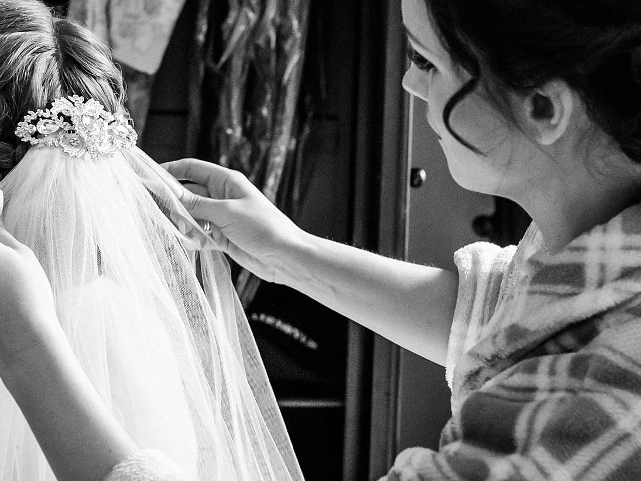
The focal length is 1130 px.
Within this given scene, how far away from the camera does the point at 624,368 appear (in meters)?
0.81

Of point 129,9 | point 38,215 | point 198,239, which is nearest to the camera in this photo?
point 38,215

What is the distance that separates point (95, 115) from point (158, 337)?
0.83 ft

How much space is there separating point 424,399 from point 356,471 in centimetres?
47

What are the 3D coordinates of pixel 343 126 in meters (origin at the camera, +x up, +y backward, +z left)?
(0.26, -2.56, -0.05)

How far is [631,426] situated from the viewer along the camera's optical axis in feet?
2.63

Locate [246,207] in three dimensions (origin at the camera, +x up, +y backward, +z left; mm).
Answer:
(42, -1433, 95)

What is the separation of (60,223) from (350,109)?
143 centimetres

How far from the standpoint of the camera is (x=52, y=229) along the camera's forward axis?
1.18 m

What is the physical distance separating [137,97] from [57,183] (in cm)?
131

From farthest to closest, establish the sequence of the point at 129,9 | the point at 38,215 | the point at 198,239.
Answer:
the point at 129,9, the point at 198,239, the point at 38,215

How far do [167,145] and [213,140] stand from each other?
0.51ft

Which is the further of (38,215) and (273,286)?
(273,286)

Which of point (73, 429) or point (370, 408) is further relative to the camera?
point (370, 408)

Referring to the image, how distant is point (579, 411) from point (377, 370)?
5.50ft

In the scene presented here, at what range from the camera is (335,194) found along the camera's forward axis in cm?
261

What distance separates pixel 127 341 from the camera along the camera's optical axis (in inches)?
46.7

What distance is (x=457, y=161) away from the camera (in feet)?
3.16

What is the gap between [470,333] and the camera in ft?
4.22

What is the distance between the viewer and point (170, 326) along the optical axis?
125 centimetres

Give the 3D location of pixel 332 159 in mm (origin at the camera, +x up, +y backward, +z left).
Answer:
(188, -2607, -28)

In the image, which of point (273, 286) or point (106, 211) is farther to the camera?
point (273, 286)

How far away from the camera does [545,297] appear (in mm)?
874
